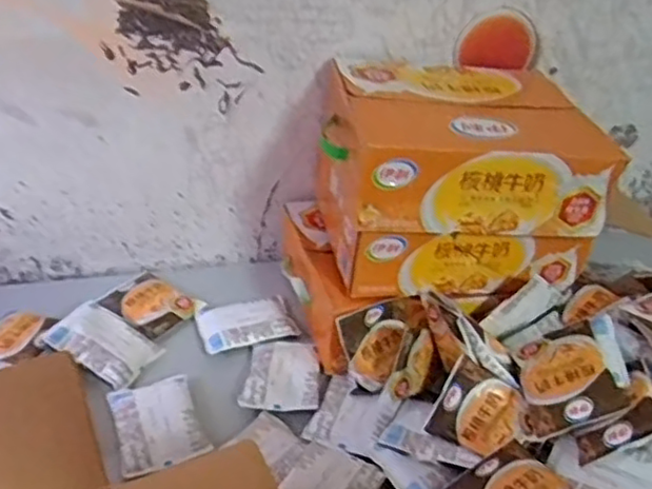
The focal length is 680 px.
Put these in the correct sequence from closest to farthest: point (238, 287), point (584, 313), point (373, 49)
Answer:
point (584, 313) < point (373, 49) < point (238, 287)

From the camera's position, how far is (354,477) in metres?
0.732

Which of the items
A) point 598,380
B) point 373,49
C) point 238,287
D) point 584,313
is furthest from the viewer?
point 238,287

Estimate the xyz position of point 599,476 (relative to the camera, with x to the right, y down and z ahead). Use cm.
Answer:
(26.8, 22.7, 67.0)

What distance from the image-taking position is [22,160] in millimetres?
950

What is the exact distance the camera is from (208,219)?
106.1cm

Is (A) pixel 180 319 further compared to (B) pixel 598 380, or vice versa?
(A) pixel 180 319

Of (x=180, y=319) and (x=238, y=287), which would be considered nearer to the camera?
(x=180, y=319)

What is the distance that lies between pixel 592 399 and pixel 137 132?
67.2 cm

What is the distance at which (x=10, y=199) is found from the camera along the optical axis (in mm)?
974

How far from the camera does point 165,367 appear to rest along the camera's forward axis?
0.905m

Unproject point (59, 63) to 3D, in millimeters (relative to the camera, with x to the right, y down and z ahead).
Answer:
(-345, -234, 886)

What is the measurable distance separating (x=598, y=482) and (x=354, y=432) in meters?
0.270

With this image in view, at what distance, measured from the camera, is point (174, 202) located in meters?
1.036

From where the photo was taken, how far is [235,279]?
112.3 centimetres

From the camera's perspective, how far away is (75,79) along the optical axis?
0.899 m

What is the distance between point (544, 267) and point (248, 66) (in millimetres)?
474

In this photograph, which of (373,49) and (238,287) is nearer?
(373,49)

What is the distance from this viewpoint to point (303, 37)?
3.023 ft

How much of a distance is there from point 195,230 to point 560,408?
601 millimetres

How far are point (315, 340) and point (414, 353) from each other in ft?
0.555

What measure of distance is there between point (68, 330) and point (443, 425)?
486 mm

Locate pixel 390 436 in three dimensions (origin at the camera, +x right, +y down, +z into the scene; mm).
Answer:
(73, 220, 783)
